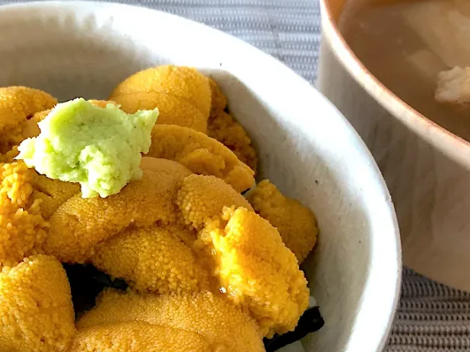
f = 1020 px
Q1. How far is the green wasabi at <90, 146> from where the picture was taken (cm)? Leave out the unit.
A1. 19

